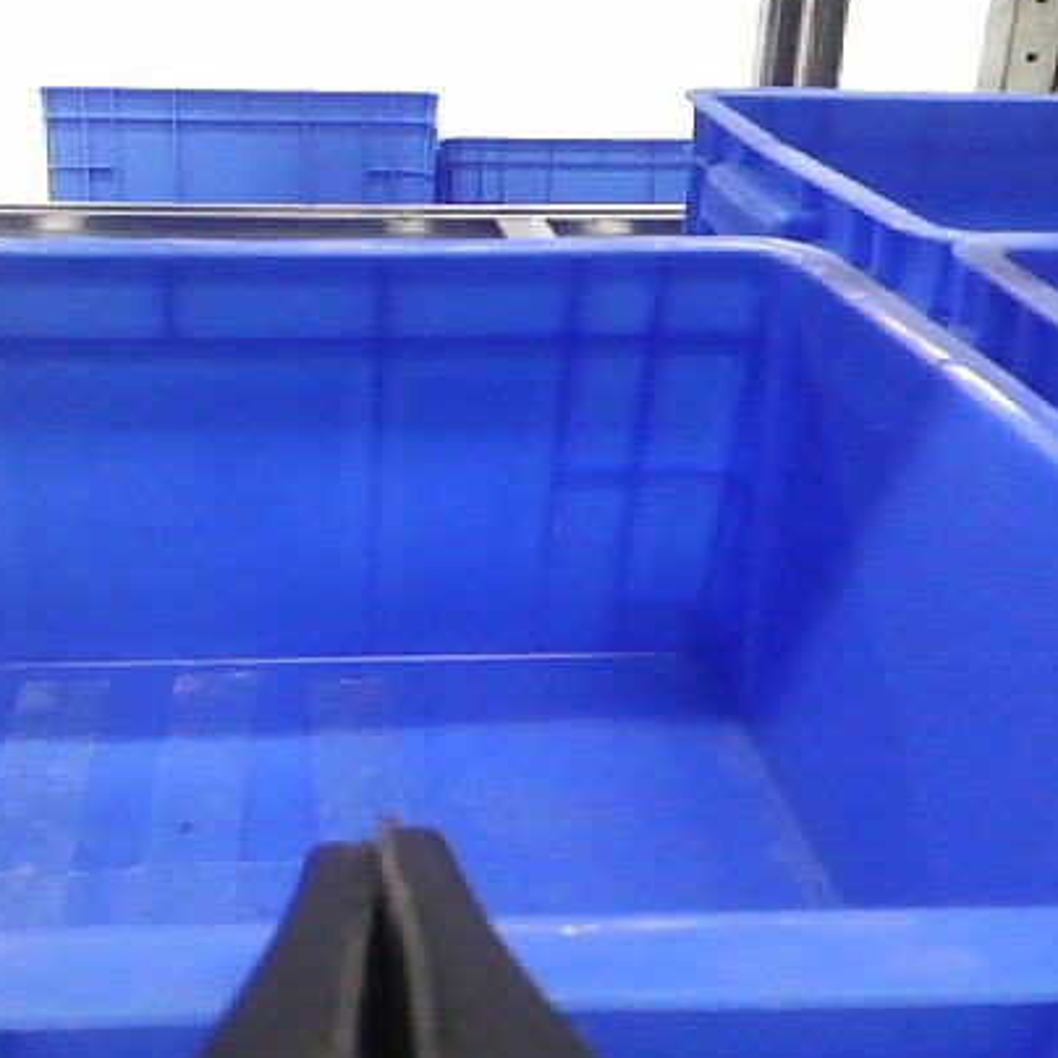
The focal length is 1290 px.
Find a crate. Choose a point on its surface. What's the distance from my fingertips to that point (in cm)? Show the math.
Where the fingertips would meet: at (386, 934), depth ≈ 11.7 cm
Crate: at (119, 145), depth ≈ 141.2 cm
Ahead = object depth − fingertip depth = 141.2 − 11.7 = 129.5 cm
Right of the fingertips ≈ -25.8 cm
Down from the fingertips ≈ -50.6 cm
Total distance = √(ahead² + right² + down²) = √(129.5² + (-25.8)² + (-50.6)²) = 141.4 cm
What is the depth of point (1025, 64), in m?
1.334
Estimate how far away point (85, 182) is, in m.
1.414
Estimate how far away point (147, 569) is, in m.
0.468
